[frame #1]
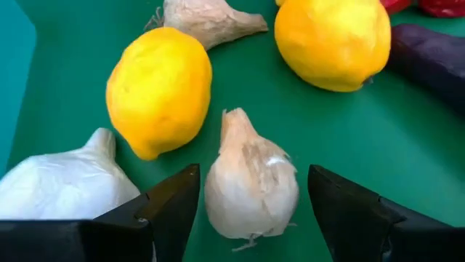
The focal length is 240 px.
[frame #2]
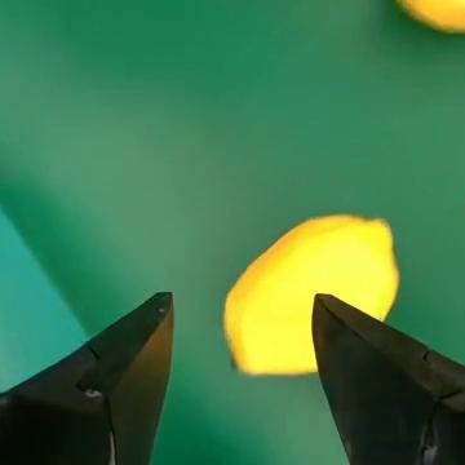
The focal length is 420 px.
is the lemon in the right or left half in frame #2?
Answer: right
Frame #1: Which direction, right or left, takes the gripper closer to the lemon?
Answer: left
